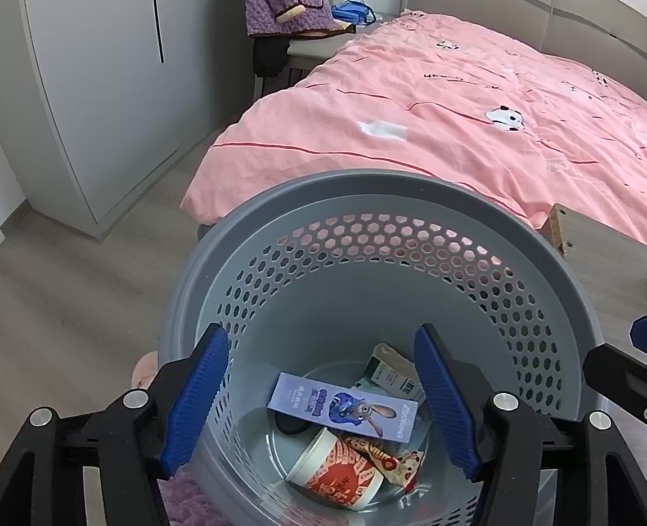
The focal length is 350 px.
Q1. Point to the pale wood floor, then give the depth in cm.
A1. column 55, row 295, 88.8 cm

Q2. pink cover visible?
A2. yes

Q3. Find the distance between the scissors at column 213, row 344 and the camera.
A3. I'd need a view that shows the scissors, and this one doesn't.

